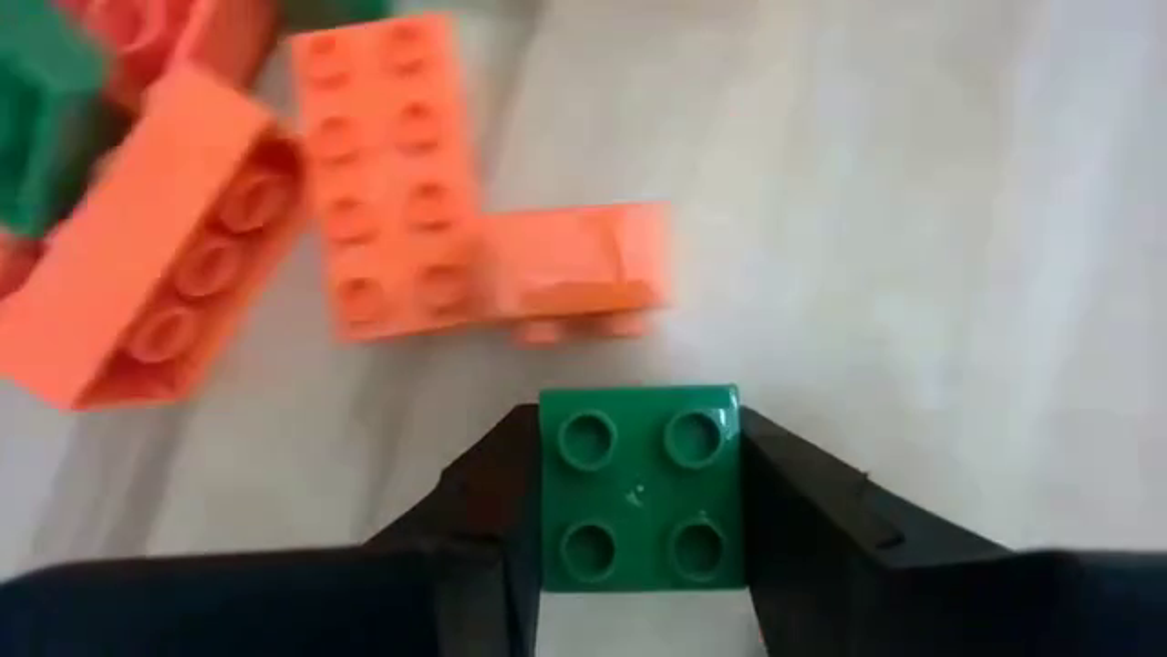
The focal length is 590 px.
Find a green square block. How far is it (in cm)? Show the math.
Position in the image: (642, 455)
Opposite edges: (638, 389), (644, 590)
Apparent size = sqrt((644 - 638)^2 + (590 - 389)^2) = 201 px
True size: about 3.0 cm
Distance from the camera = focal length * true size / apparent size = 590 * 3.0 / 201 = 8.8 cm
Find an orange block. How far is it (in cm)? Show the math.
Position in the image: (123, 312)
Opposite edges: (57, 405), (265, 112)
Apparent size = sqrt((265 - 57)^2 + (405 - 112)^2) = 359 px
True size: about 6.3 cm
Distance from the camera = focal length * true size / apparent size = 590 * 6.3 / 359 = 10.4 cm
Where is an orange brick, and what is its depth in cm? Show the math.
Position in the image: (577, 256)
Opposite edges: (493, 280), (666, 268)
Apparent size = sqrt((666 - 493)^2 + (280 - 268)^2) = 173 px
True size: about 3.0 cm
Distance from the camera = focal length * true size / apparent size = 590 * 3.0 / 173 = 10.2 cm
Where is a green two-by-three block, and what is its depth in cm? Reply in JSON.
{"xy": [62, 126], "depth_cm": 9.8}
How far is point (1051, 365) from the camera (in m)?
0.130
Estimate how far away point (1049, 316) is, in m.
0.131
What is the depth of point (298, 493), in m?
0.130
